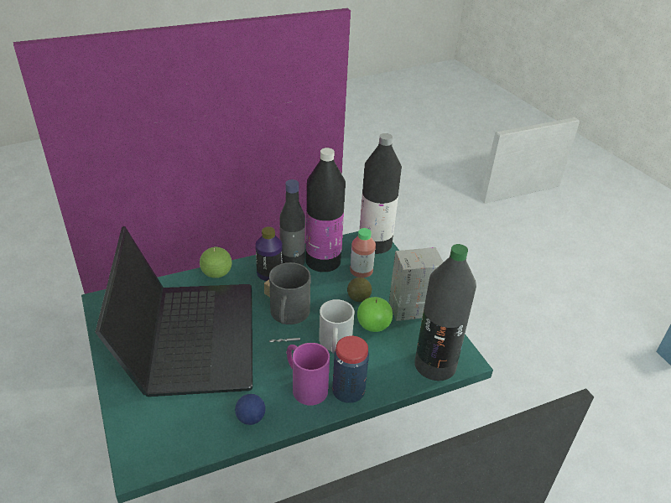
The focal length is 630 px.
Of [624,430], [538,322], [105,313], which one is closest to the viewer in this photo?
[105,313]

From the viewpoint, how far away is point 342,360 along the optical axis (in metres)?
1.171

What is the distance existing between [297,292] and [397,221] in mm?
1517

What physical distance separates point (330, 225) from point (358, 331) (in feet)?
0.829

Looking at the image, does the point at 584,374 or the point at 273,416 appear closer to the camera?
the point at 273,416

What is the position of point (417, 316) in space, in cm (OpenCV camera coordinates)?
(18.4, 14.6, 142.7)

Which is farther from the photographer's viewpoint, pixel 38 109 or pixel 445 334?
pixel 38 109

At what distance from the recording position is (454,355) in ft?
4.116

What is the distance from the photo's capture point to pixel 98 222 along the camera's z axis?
1678mm

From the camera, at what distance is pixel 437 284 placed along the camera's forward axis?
1.160 metres

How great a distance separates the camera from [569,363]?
2199 mm

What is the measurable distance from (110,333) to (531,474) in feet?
2.656

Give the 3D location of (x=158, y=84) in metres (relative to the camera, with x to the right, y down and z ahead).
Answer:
(-0.424, -0.401, 1.519)

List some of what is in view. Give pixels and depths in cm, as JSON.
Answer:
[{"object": "bottle", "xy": [362, 254], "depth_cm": 148.7}, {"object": "laptop", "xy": [175, 329], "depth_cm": 135.8}, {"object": "mug", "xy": [309, 381], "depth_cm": 118.9}]

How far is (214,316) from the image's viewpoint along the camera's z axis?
54.93 inches

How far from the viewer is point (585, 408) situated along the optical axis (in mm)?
1079

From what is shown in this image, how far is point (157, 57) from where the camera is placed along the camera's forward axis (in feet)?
4.854

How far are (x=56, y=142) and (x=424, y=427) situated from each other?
1.323 m
